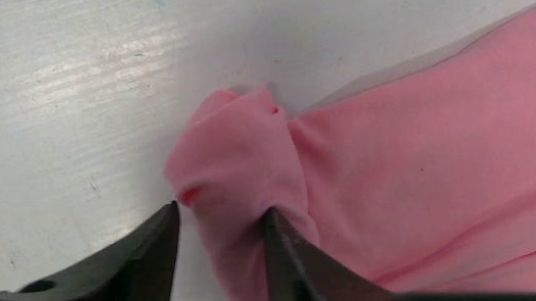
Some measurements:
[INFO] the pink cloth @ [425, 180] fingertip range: 9.5 centimeters.
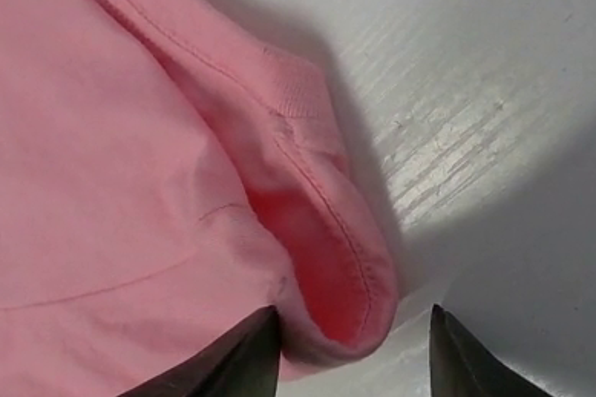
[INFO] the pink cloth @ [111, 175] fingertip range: 8.4 centimeters.
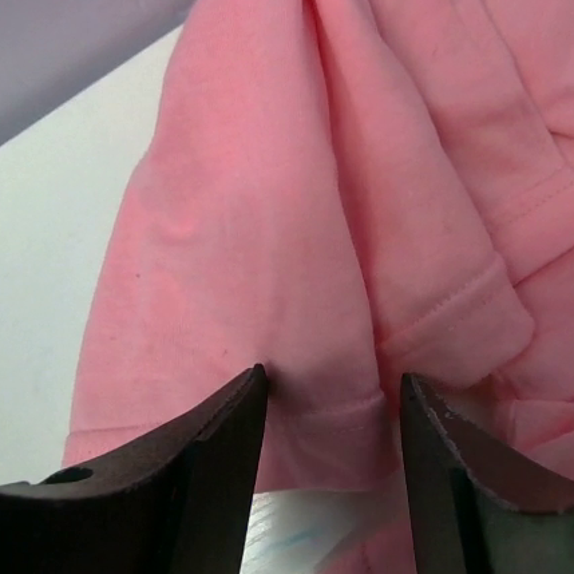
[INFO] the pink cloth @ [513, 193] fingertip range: 7.5 centimeters.
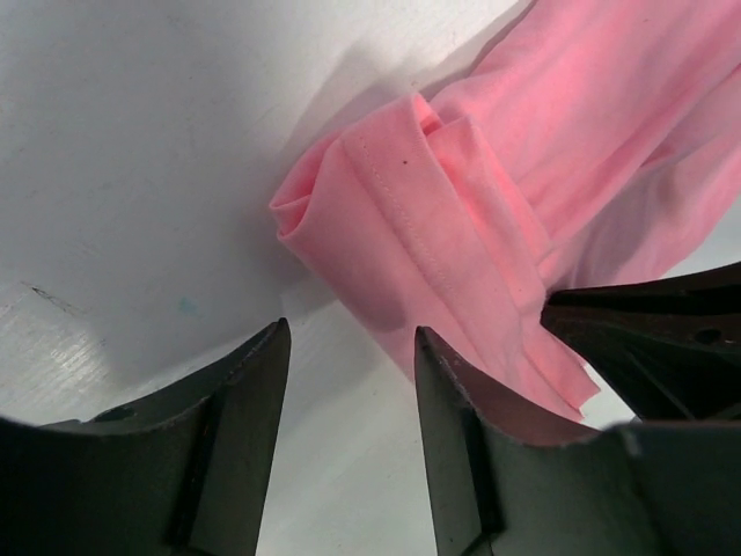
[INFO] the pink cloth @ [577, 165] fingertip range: 13.5 centimeters.
